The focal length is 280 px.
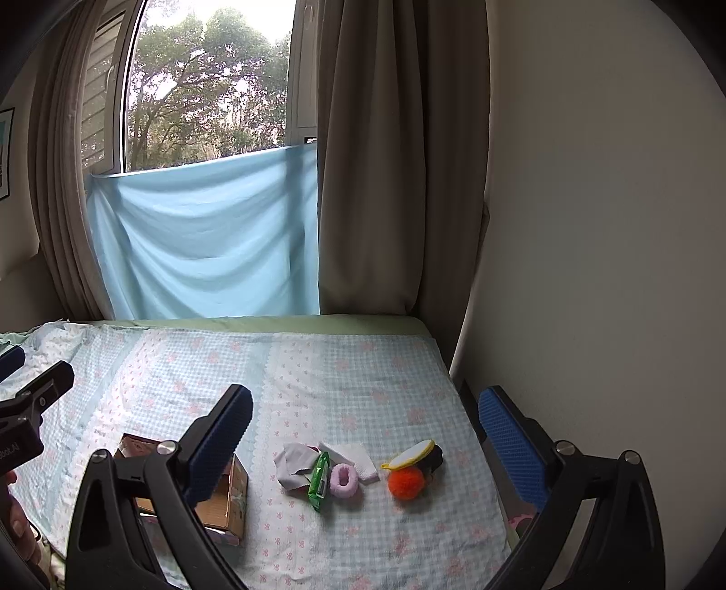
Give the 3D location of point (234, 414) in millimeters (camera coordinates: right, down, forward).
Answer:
(-50, 40, 95)

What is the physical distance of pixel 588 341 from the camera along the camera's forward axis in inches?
17.03

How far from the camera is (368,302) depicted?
1054mm

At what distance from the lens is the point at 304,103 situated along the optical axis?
2.738 feet

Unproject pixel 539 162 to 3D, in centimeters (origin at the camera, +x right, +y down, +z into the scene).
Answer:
(44.1, -37.3, 52.3)

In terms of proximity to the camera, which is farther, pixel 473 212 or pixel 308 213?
pixel 308 213

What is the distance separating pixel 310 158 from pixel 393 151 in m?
0.390

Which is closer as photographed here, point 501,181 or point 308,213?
point 501,181

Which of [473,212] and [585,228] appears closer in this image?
[585,228]

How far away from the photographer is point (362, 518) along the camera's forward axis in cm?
44.6

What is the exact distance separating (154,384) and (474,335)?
112.2 cm

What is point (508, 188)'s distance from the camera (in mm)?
688

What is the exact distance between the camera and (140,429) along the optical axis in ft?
1.778

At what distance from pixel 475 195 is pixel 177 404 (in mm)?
1127

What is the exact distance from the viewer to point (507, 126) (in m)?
0.616

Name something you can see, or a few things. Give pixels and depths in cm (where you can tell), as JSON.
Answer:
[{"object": "white folded cloth", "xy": [356, 459], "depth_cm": 56.9}, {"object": "open cardboard box", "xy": [225, 495]}, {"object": "wall", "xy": [590, 227], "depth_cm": 40.7}, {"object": "orange pompom", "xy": [406, 484], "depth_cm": 46.2}, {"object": "grey cloth", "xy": [293, 465], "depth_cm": 50.9}, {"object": "pink fluffy ring", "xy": [344, 481]}]

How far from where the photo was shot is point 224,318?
1.009 meters

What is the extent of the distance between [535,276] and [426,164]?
49.2cm
